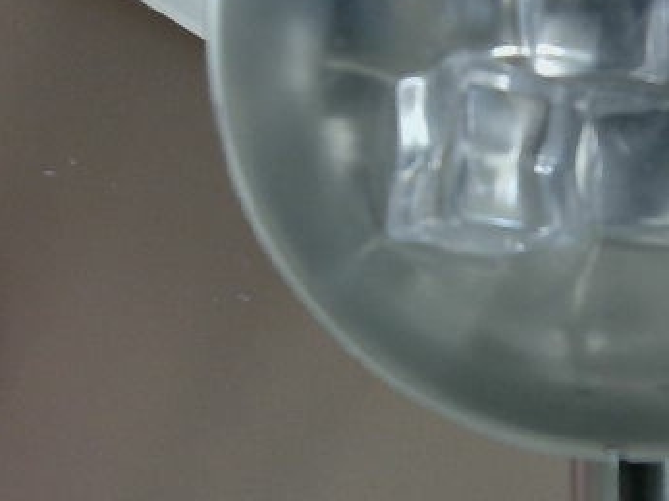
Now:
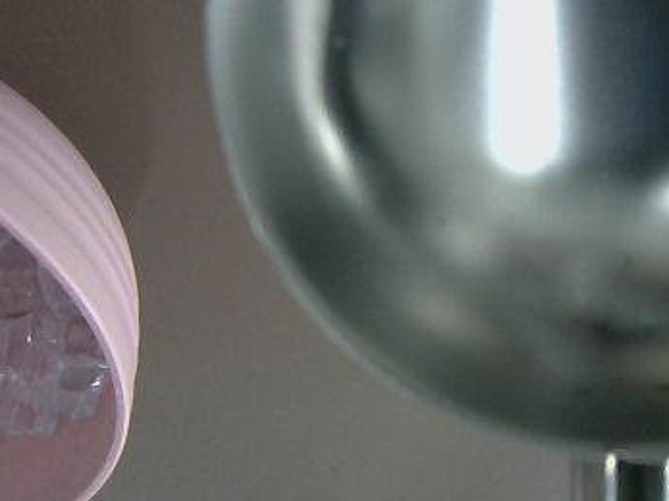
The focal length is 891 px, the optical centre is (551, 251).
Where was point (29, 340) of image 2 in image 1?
out of view
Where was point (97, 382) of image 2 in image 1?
out of view
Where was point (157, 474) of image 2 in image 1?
out of view
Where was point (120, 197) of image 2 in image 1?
out of view
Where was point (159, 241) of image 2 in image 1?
out of view
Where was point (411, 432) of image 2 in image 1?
out of view
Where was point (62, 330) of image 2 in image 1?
out of view
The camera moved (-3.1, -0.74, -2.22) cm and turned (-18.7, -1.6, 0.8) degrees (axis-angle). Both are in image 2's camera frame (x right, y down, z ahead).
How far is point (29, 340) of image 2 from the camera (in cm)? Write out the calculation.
Match in image 1: out of view, so can't triangulate
Estimated depth ~ 31.4 cm
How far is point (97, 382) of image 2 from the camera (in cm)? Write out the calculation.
Match in image 1: out of view, so can't triangulate
Estimated depth ~ 32.0 cm
